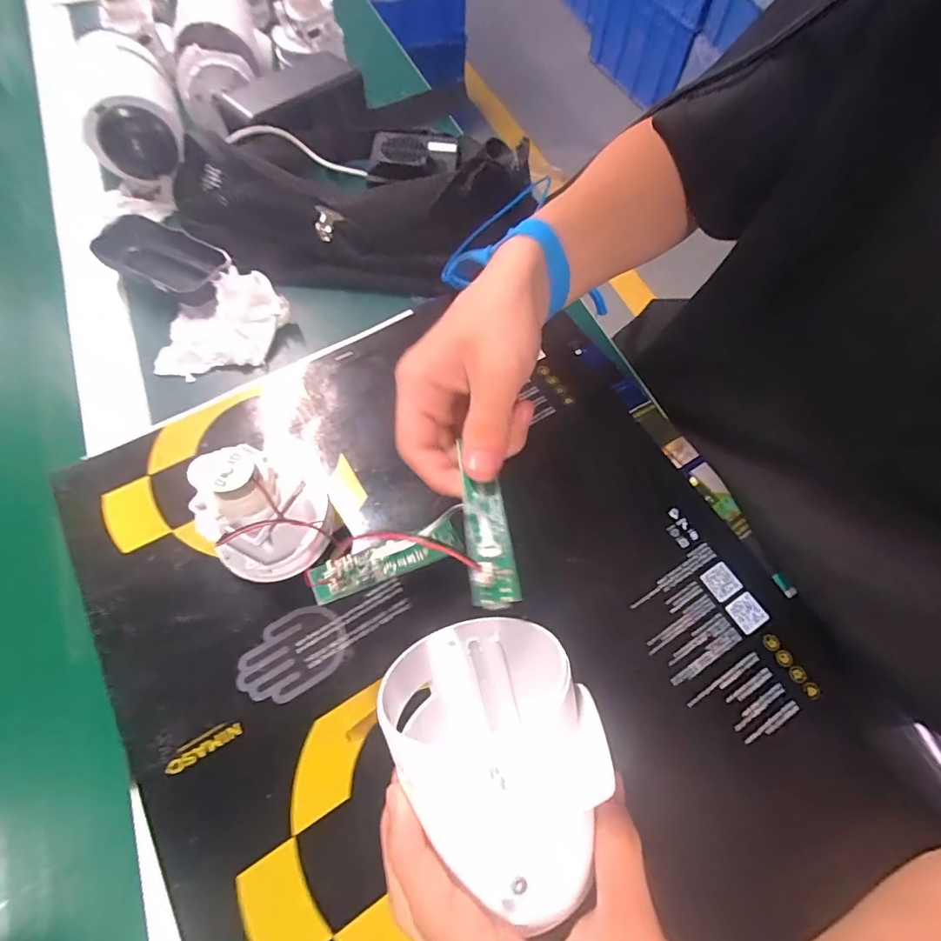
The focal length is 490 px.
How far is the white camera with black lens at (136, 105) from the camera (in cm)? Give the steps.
Opposite edges: (117, 32), (134, 181)
Physical span ≈ 12.5 cm
Apparent span = √((134 − 117)² + (181 − 32)²) = 150 px
Distance from the camera = focal length × physical span ÷ apparent span = 490 × 12.5 ÷ 150 = 40.8 cm
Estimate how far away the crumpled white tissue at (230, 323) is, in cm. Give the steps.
Opposite edges: (256, 270), (189, 381)
Physical span ≈ 9.4 cm
Apparent span = √((256 − 189)² + (381 − 270)²) = 130 px
Distance from the camera = focal length × physical span ÷ apparent span = 490 × 9.4 ÷ 130 = 35.4 cm
